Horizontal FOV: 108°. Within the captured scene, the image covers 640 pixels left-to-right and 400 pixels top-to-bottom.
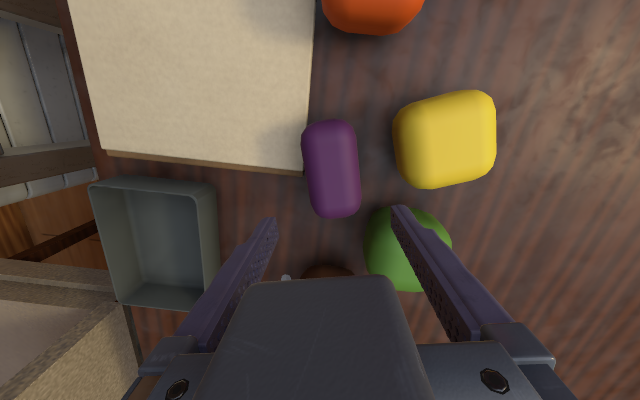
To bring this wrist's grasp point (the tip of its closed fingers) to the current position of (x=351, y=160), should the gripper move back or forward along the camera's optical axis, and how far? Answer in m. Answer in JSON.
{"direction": "forward", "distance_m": 0.070}

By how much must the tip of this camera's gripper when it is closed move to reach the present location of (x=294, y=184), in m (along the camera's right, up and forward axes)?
(-0.043, 0.036, 0.139)

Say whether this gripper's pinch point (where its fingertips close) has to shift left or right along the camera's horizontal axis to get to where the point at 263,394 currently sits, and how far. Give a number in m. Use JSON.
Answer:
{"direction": "left", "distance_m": 0.016}

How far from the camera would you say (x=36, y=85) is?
55.1 cm

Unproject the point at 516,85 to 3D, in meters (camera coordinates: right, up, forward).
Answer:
(0.215, 0.125, 0.255)

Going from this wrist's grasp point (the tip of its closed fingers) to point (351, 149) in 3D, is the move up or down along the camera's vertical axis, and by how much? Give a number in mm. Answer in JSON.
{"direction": "up", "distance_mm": 66}

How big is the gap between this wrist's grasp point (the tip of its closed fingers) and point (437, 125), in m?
0.133

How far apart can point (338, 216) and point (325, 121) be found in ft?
0.337

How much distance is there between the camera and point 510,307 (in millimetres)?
360

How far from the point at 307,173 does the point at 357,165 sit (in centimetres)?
5.4

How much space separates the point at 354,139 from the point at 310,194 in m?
0.075

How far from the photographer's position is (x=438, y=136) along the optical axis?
21.1 centimetres

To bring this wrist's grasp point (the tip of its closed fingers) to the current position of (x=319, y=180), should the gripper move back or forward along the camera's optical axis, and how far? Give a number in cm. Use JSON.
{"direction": "forward", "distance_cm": 7.5}

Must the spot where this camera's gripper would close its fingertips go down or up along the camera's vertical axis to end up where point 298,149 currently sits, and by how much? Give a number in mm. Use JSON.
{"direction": "up", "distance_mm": 76}

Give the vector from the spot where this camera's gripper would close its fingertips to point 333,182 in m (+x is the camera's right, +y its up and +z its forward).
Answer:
(0.005, 0.034, 0.074)

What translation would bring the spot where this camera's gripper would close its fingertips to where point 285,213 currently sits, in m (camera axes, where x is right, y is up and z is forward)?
(-0.057, -0.003, 0.155)

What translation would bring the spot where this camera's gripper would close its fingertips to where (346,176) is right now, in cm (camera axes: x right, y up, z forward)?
(1.8, 4.0, 7.2)

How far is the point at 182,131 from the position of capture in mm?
281

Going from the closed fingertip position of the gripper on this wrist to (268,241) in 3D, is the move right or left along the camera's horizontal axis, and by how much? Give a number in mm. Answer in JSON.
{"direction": "left", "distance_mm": 41}

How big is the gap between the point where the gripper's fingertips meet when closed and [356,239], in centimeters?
17.4
